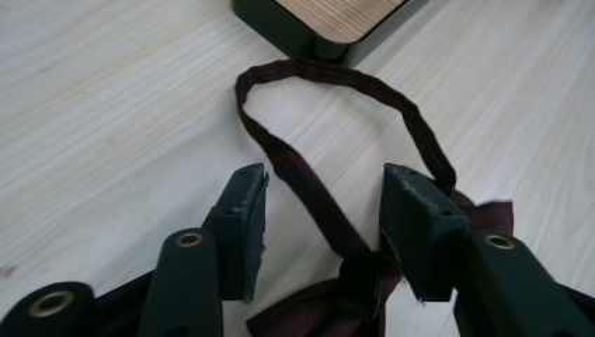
camera to the table at (105, 106) distance pls
(Unit: cm) Number only.
16.1
please estimate depth for the spot at (538, 35)
(Unit: cm) Number only.
24.4
What's the distance to the spot at (229, 155) from the camera position? (Unit: cm) Number only.
16.1
How far is it from the spot at (538, 35) over to the table at (105, 106)? (Unit: cm) Number only.
31.7
Not the pixel distance, the real one: how far is the spot at (336, 233) from the spot at (258, 65)? (Unit: cm) Number only.
10.5
Of the two, the spot at (358, 127) and the spot at (277, 254), which one is farther back?
spot at (358, 127)
